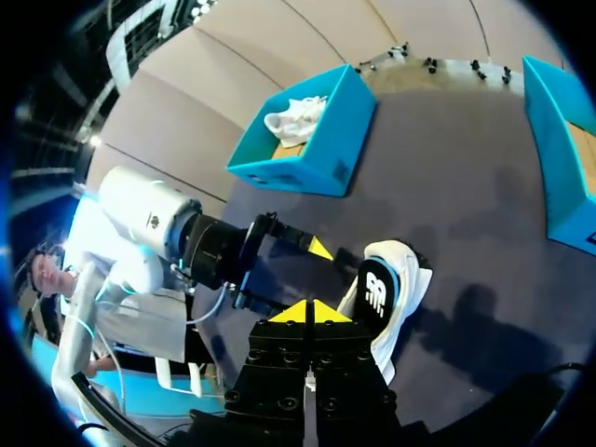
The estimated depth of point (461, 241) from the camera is 23.2 cm.
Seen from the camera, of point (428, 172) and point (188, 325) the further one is point (188, 325).
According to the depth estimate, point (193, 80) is 106.8 cm from the camera.
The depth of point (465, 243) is 22.7 cm.
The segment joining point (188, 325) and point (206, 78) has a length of 186.3 cm.
